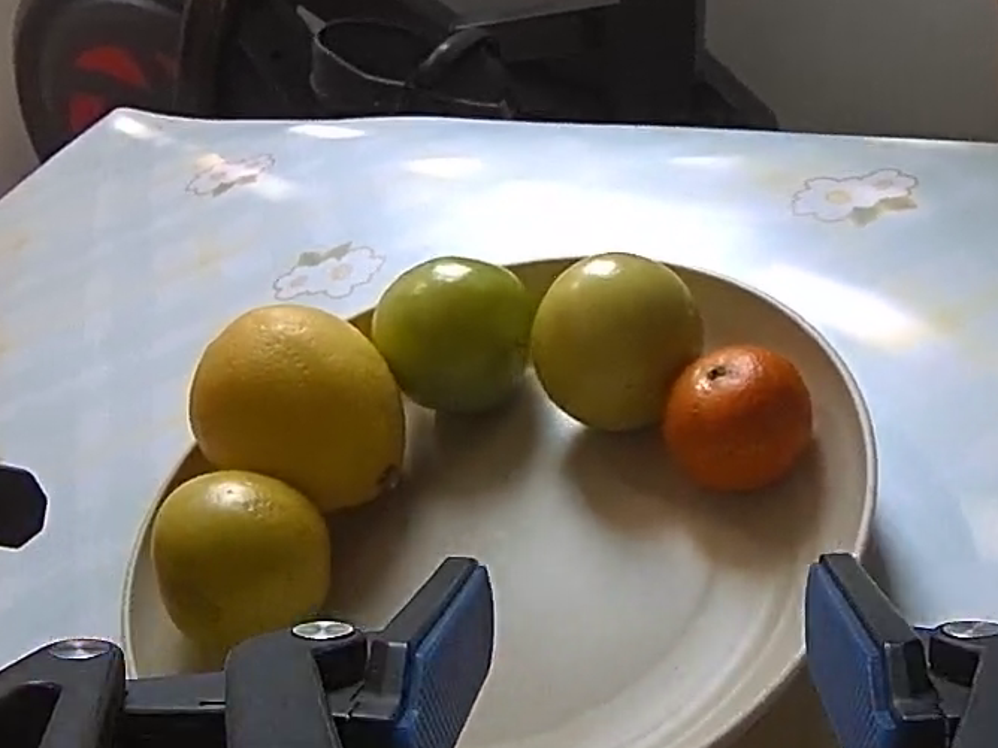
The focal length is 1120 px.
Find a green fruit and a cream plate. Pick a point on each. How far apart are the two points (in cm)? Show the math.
Green fruit: pixel (454, 321), depth: about 31.2 cm
Cream plate: pixel (644, 591), depth: about 26.7 cm
Difference in the image plane: about 8.5 cm
Depth difference = 31.2 - 26.7 = 4.5 cm
Distance = sqrt(difference in the image plane^2 + depth difference^2) = sqrt(8.5^2 + 4.5^2) = 9.6 cm
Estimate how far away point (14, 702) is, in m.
0.078
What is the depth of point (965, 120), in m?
1.081
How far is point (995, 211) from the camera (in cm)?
37.0
